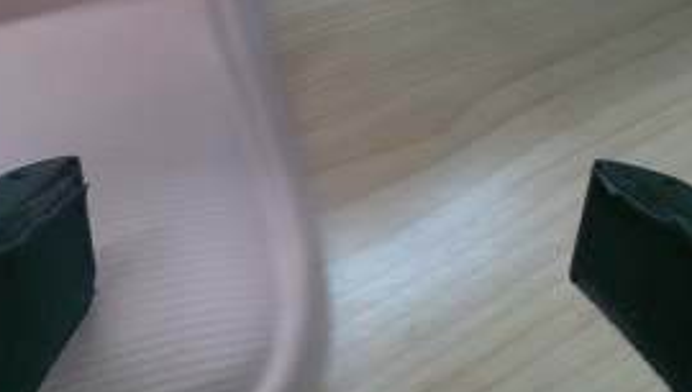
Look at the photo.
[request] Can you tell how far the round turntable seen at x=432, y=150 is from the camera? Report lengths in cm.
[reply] Not visible
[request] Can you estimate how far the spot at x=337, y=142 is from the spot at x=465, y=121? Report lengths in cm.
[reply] 4.1
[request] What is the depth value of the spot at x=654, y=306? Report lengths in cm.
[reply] 8.3
